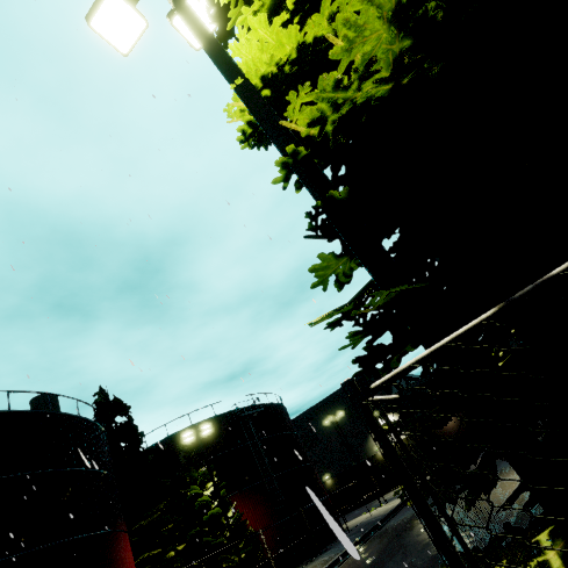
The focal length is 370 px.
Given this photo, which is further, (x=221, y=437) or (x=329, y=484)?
(x=329, y=484)

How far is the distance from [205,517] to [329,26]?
2578cm

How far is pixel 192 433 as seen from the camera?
2426 cm

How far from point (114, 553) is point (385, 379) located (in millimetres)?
22183

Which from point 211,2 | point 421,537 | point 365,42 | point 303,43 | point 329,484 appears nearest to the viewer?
point 365,42

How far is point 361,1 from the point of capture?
243 centimetres

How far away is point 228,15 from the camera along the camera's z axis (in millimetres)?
5671

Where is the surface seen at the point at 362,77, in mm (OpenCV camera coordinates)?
(520, -1371, 2601)

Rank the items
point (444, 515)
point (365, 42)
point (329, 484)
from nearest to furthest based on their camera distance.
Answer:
point (444, 515) < point (365, 42) < point (329, 484)

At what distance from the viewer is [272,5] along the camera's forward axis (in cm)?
542

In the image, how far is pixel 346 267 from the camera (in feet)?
10.6

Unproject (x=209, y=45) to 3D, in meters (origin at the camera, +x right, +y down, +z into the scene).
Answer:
(-0.84, -2.63, 4.25)

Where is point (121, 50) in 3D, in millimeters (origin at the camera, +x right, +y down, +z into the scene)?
(-2661, -3785, 6134)

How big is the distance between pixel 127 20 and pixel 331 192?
550cm

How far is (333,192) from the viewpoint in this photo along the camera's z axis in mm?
2629

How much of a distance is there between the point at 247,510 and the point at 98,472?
498 inches

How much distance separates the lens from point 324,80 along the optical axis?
2.55 meters

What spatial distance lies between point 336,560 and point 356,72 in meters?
23.2

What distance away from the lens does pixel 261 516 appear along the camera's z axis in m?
26.9

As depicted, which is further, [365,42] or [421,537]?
[421,537]

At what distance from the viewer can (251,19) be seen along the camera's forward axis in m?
4.47

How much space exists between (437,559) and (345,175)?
13282 mm
